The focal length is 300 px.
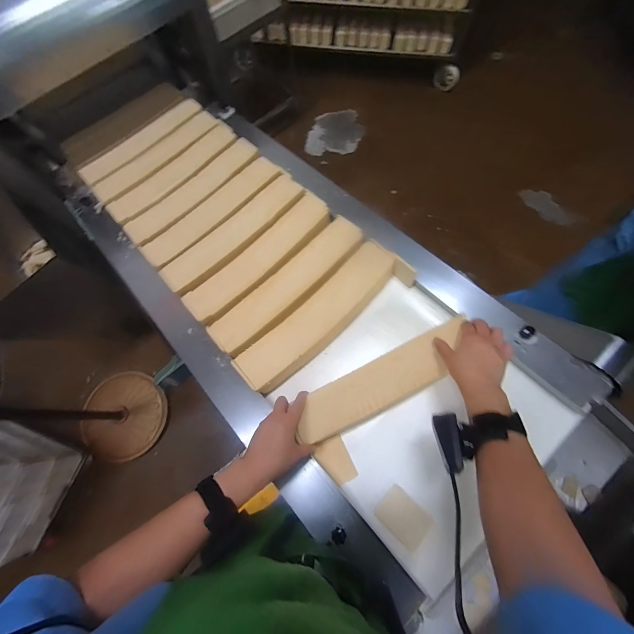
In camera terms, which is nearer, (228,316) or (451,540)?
(451,540)

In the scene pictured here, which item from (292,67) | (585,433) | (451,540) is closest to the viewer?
(451,540)

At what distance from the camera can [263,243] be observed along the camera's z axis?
632mm

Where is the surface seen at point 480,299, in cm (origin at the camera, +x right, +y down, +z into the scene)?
(33.3, -3.6, 60.3)

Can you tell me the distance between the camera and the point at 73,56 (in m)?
0.694

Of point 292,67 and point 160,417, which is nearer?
point 160,417

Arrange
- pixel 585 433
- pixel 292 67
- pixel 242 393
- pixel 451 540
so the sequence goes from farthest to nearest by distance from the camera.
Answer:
1. pixel 292 67
2. pixel 585 433
3. pixel 242 393
4. pixel 451 540

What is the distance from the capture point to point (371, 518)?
47.8cm

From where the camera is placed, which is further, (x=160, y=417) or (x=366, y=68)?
(x=366, y=68)

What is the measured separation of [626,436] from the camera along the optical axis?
4.258 feet

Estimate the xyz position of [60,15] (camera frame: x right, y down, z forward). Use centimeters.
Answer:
(-52.9, -62.0, 61.1)

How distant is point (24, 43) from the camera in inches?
23.86

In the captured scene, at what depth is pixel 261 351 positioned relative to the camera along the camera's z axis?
0.550 metres

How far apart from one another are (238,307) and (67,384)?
1509mm

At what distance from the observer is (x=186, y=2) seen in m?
0.743

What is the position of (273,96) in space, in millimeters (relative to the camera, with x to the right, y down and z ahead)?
(-291, -1473, 1979)

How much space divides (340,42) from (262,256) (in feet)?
7.124

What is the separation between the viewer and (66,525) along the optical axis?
51.81 inches

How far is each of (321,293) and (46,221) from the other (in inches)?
47.06

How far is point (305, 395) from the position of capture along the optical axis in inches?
20.03

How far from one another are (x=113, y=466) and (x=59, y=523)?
0.277 meters

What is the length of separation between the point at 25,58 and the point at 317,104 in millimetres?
1880

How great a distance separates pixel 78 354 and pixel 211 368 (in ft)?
4.541
